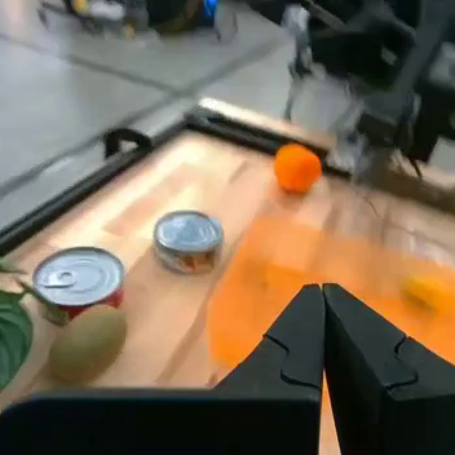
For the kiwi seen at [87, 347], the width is 5.1 cm.
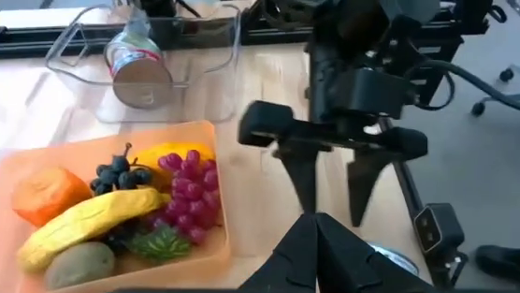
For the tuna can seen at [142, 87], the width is 7.2 cm.
